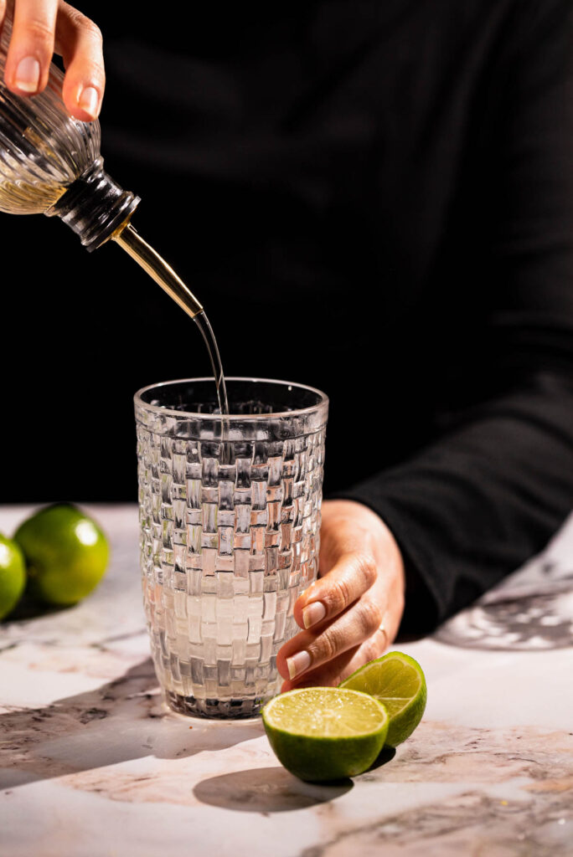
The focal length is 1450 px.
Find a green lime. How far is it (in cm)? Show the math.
Position in the image: (325, 732)
Edge pixels: (264, 726), (385, 736)
Apparent span = sqrt((385 - 264)^2 + (736 - 726)^2) = 121 px
Actual span ≈ 4.6 cm
Distance = focal length * actual span / apparent span = 1450 * 4.6 / 121 = 55.1 cm
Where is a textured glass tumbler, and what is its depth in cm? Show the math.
Position in the image: (227, 532)
Edge pixels: (214, 715), (238, 378)
Apparent span = sqrt((238 - 214)^2 + (715 - 378)^2) = 338 px
Actual span ≈ 14.1 cm
Distance = focal length * actual span / apparent span = 1450 * 14.1 / 338 = 60.5 cm
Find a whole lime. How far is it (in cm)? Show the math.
Position in the image: (63, 554)
Edge pixels: (50, 505), (74, 603)
Apparent span = sqrt((74 - 50)^2 + (603 - 505)^2) = 101 px
Actual span ≈ 5.1 cm
Distance = focal length * actual span / apparent span = 1450 * 5.1 / 101 = 73.2 cm
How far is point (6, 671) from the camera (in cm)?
65.5
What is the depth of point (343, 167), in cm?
95.9
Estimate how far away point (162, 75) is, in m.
0.931
